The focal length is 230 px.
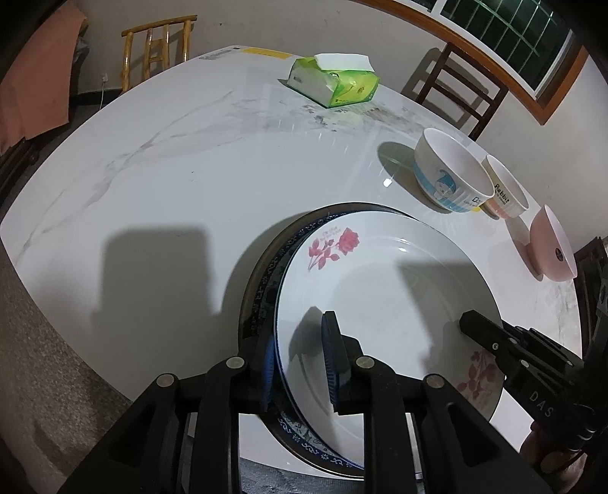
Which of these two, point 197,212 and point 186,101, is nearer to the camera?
point 197,212

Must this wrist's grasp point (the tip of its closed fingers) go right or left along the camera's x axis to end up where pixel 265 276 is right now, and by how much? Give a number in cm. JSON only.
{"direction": "left", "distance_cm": 2.1}

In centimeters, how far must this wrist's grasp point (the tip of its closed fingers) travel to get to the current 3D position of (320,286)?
2.2

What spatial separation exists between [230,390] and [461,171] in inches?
13.84

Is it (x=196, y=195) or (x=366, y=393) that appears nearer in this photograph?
(x=366, y=393)

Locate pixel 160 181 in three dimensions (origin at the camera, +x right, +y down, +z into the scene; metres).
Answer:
(-0.133, -0.072, 0.181)

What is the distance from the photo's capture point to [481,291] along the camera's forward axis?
5.82 inches

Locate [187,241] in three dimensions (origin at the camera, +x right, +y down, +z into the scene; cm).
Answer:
(-8.8, -1.3, 16.2)

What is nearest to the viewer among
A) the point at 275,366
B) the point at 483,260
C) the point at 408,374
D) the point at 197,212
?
the point at 275,366

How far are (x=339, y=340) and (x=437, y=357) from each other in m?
0.10

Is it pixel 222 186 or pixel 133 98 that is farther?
pixel 133 98

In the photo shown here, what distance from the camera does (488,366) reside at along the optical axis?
0.12m

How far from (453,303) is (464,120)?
1.21m

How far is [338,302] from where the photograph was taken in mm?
141

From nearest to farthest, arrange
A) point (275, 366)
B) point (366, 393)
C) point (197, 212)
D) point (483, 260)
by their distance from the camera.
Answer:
point (366, 393)
point (275, 366)
point (197, 212)
point (483, 260)

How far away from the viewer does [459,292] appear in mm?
157

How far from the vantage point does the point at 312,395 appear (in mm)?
93

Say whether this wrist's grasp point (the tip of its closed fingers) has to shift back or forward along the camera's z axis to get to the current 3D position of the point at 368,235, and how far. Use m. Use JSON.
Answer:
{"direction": "forward", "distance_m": 0.030}

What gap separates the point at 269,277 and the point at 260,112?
244 millimetres

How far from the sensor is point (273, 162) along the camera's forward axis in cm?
21.9

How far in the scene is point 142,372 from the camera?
11.3 cm

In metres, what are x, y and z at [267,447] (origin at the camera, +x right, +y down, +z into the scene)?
(-0.023, 0.120, 0.111)

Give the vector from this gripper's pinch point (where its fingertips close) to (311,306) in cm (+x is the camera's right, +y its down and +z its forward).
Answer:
(0.5, -0.8, 0.0)

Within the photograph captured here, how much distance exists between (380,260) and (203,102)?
1.018 feet

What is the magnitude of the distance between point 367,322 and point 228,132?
0.782ft

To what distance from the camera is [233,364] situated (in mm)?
77

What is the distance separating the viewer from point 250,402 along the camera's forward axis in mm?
66
